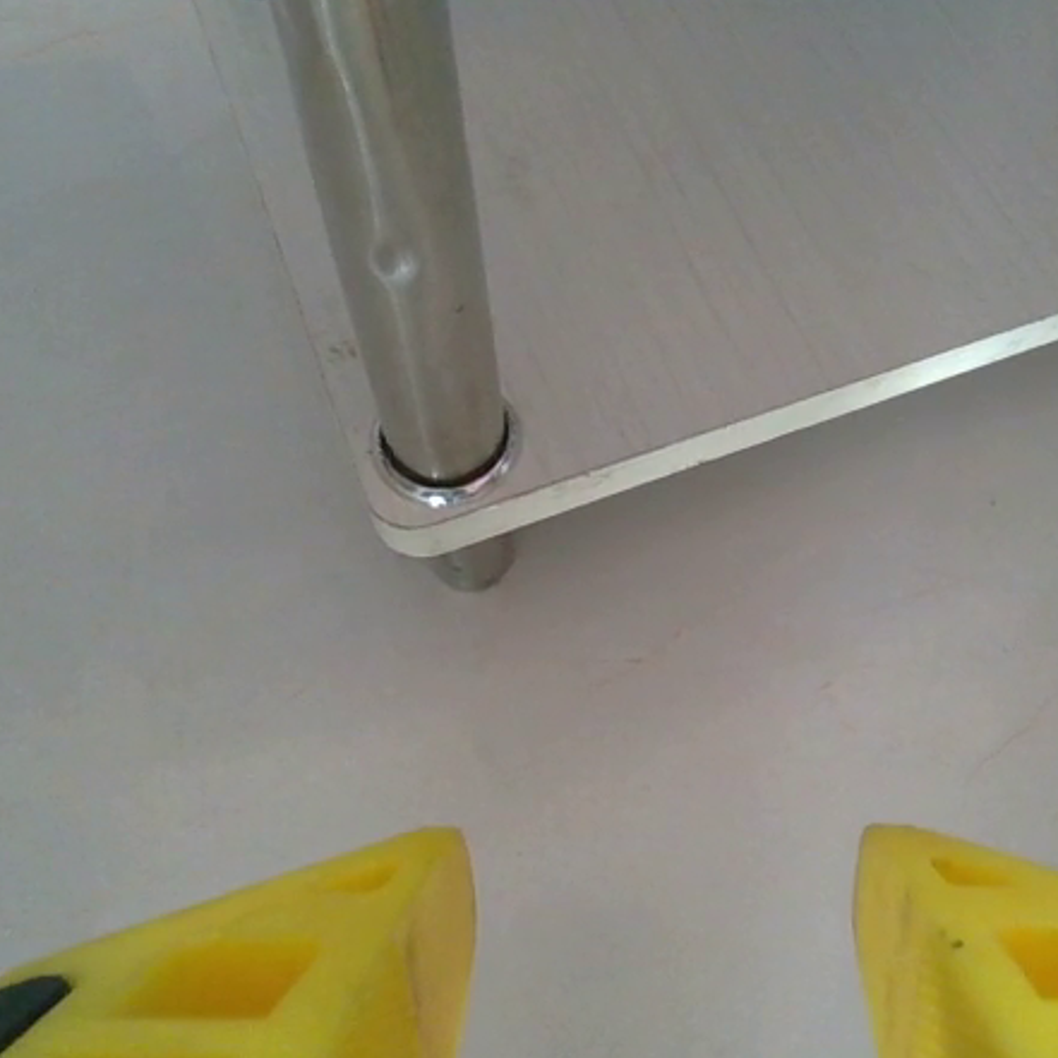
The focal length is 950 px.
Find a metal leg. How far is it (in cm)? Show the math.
Pixel: (397, 238)
Opposite edges: (326, 228), (473, 193)
Size in pixels = √((473 - 326)² + (228 - 193)²) = 151 px
True size ≈ 2.2 cm
Depth = focal length · true size / size in pixels = 950 · 2.2 / 151 = 13.8 cm
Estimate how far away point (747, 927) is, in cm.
22.8
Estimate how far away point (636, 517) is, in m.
0.27
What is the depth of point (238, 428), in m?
0.27
